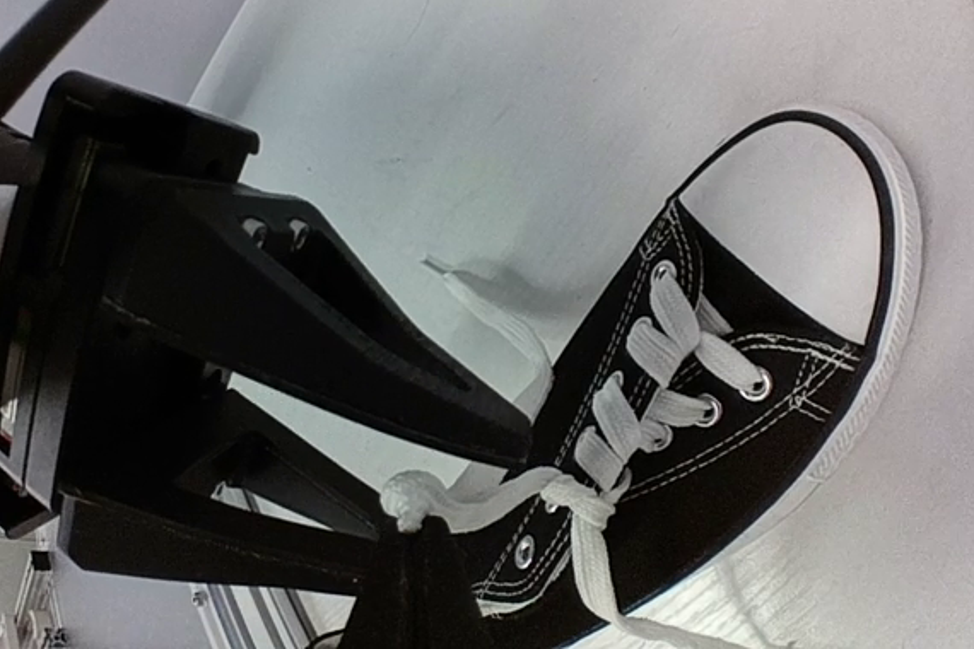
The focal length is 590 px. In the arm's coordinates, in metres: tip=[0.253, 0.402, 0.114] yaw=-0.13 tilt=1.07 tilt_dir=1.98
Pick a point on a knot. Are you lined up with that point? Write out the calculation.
Knot: at (564, 491)
Where the gripper would land if lowered vertically: (580, 509)
Gap right in the image ≈ -0.003 m
Gap up in the image ≈ 0.006 m
Image right, in the arm's axes = (cos(yaw), sin(yaw)) = (cos(-0.13), sin(-0.13)) = (0.992, -0.130)
Image up, in the arm's axes = (-sin(yaw), cos(yaw)) = (0.130, 0.992)
Move = gap right × image right + gap up × image up = -0.003 × (0.992, -0.130) + 0.006 × (0.130, 0.992) = (-0.002, 0.006) m
New position = tip + move = (0.253, 0.402) + (-0.002, 0.006) = (0.251, 0.408) m
Length of the move = √((-0.002)² + 0.006²) = 0.006 m
Lined up (within 0.02 m)? 0.006 < 0.02, so yes
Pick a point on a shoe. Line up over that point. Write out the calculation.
Shoe: at (728, 368)
Where the gripper would land if lowered vertically: (580, 509)
Gap right in the image ≈ 0.036 m
Gap up in the image ≈ 0.033 m
Image right, in the arm's axes = (cos(yaw), sin(yaw)) = (cos(-0.13), sin(-0.13)) = (0.992, -0.130)
Image up, in the arm's axes = (-sin(yaw), cos(yaw)) = (0.130, 0.992)
Move = gap right × image right + gap up × image up = 0.036 × (0.992, -0.130) + 0.033 × (0.130, 0.992) = (0.040, 0.028) m
New position = tip + move = (0.253, 0.402) + (0.040, 0.028) = (0.293, 0.430) m
Length of the move = √(0.040² + 0.028²) = 0.049 m
Already lined up (within 0.02 m)? 0.049 ≥ 0.02, so no
